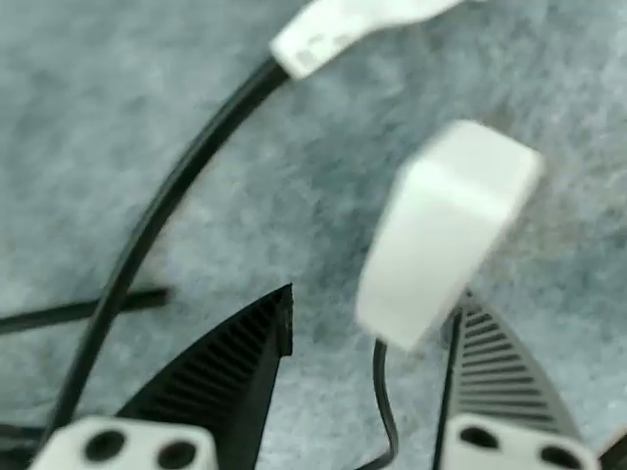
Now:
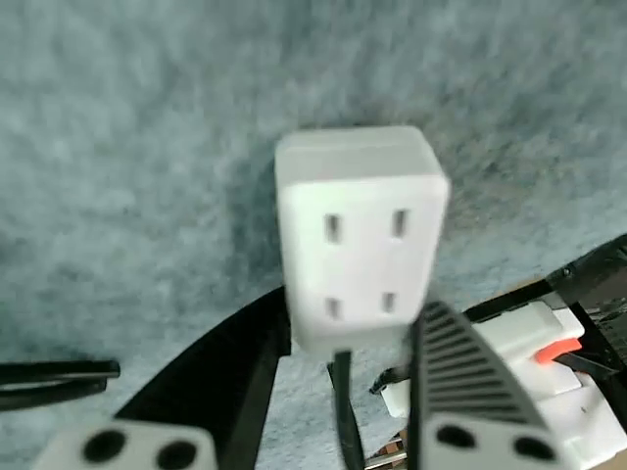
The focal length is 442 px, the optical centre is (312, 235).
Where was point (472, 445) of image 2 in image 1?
on the gripper
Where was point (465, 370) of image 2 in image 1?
on the gripper
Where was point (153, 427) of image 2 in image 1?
on the gripper
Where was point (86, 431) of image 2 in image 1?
on the gripper
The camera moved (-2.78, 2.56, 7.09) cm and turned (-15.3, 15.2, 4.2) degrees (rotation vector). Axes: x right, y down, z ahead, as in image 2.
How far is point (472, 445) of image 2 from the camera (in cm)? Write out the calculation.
In image 1: it moves with the camera, so can't triangulate
Depth by eye ~ 7.3 cm
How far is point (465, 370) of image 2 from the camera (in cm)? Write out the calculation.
In image 1: it moves with the camera, so can't triangulate
Depth by eye ~ 9.0 cm
